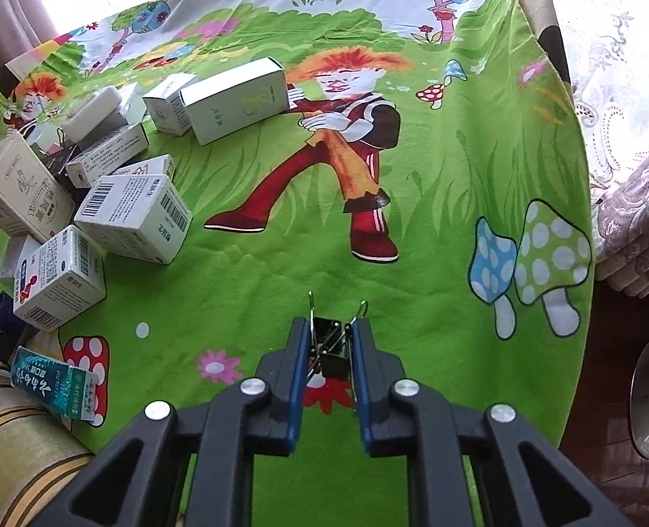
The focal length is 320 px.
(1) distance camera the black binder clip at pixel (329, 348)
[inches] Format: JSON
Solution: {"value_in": 4.7}
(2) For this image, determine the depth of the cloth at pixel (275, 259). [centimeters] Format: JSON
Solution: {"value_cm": 17.8}
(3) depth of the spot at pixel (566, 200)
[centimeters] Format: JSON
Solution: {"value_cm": 11.8}
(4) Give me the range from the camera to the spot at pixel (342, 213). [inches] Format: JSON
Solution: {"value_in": 7.4}
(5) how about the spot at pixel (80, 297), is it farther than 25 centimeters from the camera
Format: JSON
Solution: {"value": false}
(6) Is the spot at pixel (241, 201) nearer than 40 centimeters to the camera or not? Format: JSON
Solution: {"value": true}
